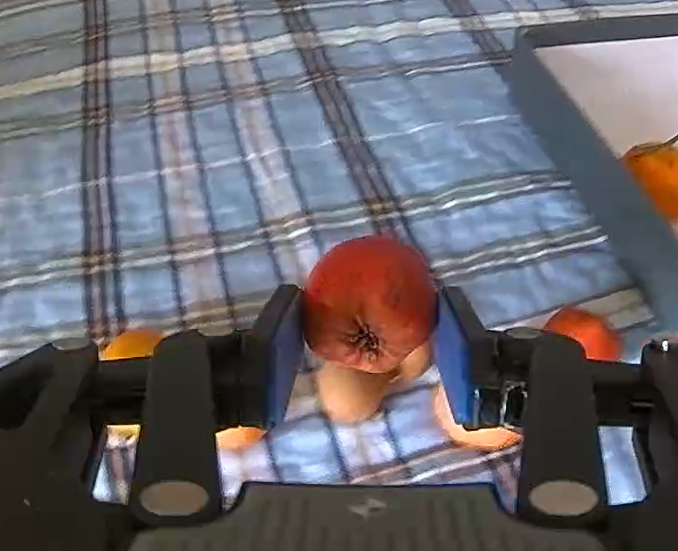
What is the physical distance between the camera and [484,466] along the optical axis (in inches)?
8.43

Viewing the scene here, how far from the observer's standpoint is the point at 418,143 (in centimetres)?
31.3

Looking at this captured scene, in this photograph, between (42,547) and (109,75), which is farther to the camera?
(109,75)

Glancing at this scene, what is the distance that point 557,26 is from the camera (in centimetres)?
31.2

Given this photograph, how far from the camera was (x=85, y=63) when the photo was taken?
1.154ft

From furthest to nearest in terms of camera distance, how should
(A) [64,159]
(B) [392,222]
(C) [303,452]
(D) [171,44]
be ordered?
(D) [171,44], (A) [64,159], (B) [392,222], (C) [303,452]

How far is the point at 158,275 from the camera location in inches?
10.47

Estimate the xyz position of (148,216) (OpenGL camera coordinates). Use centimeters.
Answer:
(-8.5, 2.4, -28.4)

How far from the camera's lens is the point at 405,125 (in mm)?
321

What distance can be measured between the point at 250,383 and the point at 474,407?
0.037m

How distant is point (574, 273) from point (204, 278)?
0.153 m

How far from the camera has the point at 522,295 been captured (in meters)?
0.259

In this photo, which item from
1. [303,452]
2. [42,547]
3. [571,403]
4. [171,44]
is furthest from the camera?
[171,44]

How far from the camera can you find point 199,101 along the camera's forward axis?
13.15 inches

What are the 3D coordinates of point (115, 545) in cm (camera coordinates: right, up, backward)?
(-2.3, -2.8, -6.1)

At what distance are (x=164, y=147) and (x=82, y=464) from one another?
0.826 ft

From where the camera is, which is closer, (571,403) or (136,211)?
(571,403)

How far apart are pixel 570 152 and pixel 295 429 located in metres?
0.173

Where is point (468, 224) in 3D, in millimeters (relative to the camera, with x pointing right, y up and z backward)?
(56, 22, -282)

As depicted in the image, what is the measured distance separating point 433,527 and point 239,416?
5.0 cm

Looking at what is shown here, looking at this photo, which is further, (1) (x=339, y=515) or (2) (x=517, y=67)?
(2) (x=517, y=67)

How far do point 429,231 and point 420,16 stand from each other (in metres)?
0.175

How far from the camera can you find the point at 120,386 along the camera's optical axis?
0.093 meters
